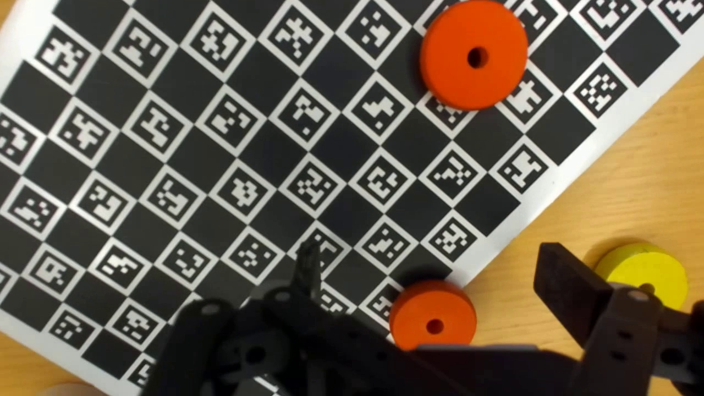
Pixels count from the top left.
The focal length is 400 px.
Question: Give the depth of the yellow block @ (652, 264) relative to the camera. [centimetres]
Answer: 16.8 cm.

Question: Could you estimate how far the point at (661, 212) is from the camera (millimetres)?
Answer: 172 mm.

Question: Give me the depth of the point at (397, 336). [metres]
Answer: 0.171 m.

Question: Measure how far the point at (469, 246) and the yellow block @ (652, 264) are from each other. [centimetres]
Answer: 7.5 cm.

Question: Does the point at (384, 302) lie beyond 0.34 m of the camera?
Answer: Nope.

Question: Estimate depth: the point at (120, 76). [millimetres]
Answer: 149 mm.

